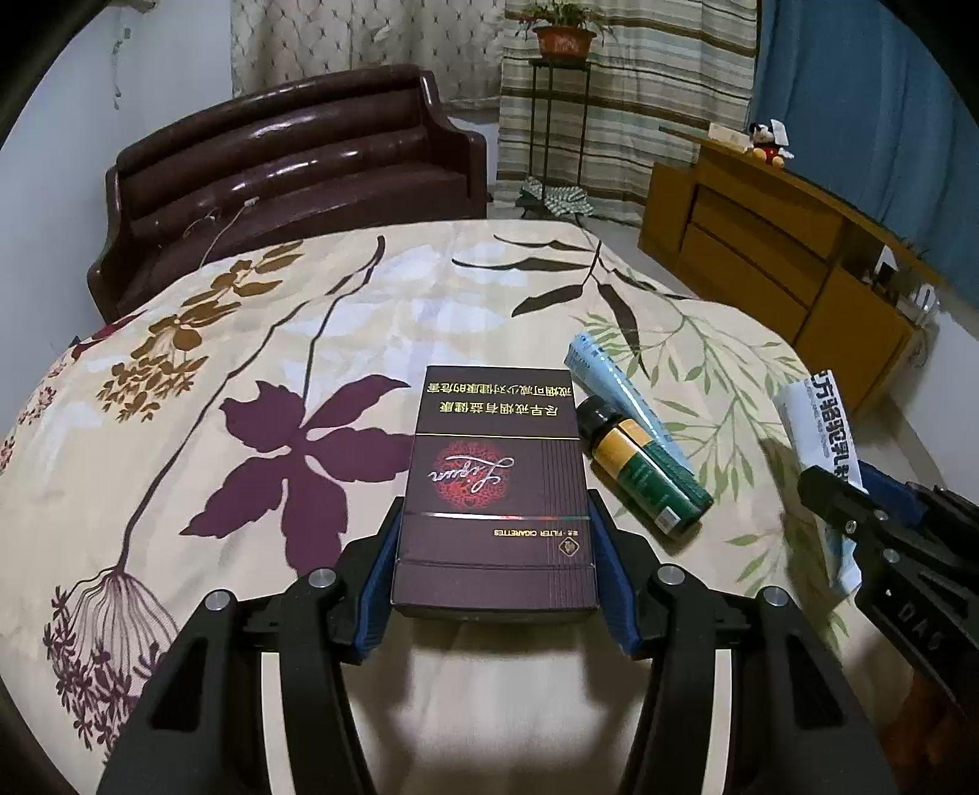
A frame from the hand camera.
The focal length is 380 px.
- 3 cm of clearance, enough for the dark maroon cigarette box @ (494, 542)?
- No
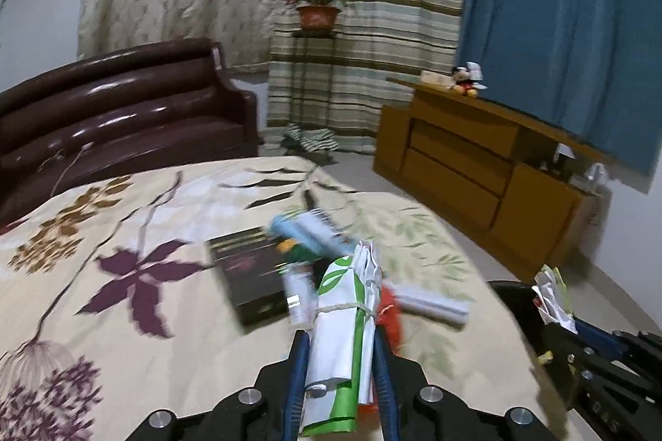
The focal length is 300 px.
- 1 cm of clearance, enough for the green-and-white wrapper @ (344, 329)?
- No
